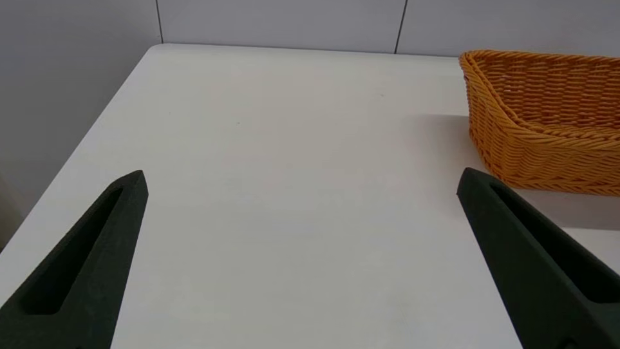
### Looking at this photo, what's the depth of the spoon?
No spoon visible.

### Locate the basket and estimate the distance from the camera (centimetres).
575,120, 59.2 cm

